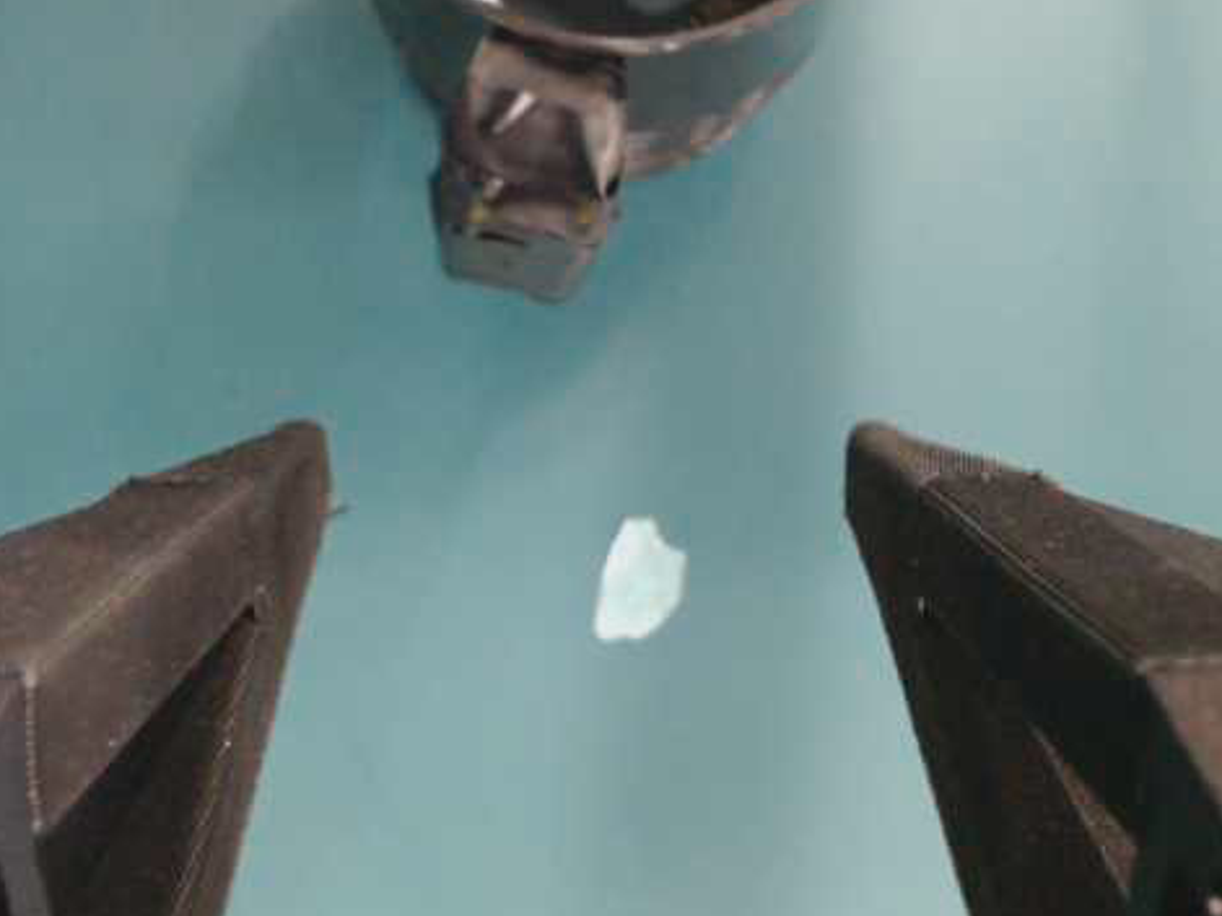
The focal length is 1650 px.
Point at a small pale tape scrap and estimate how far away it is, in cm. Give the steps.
Location: (642, 582)
Opposite edges: (629, 642), (656, 523)
Apparent size = sqrt((656 - 629)^2 + (642 - 523)^2) = 122 px
True size ≈ 1.8 cm
Depth = focal length * true size / apparent size = 1650 * 1.8 / 122 = 24.3 cm
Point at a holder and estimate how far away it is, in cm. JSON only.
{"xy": [701, 79], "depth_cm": 20.0}
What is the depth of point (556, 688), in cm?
24.0
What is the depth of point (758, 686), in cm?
24.3
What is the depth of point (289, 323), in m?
0.25
